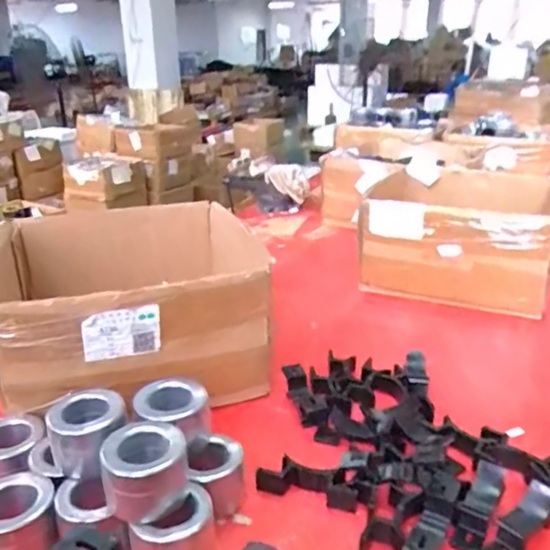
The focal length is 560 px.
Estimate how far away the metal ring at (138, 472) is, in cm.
48.3
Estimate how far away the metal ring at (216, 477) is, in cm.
55.0
